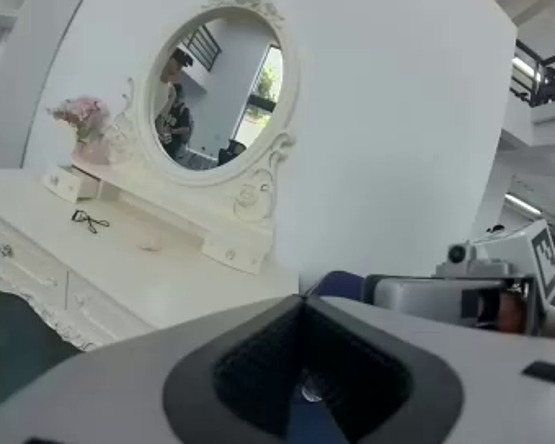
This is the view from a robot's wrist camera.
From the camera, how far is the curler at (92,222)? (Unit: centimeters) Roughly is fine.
The z-distance from the camera to the curler at (92,222) is 58 cm.
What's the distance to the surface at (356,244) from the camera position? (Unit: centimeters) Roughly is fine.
The distance from the camera to the surface at (356,244) comes out to 80 cm.
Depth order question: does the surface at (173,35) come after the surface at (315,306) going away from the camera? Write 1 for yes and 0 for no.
1
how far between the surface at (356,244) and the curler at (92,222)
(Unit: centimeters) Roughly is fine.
distance from the surface at (356,244) to the curler at (92,222) is roughly 78 cm
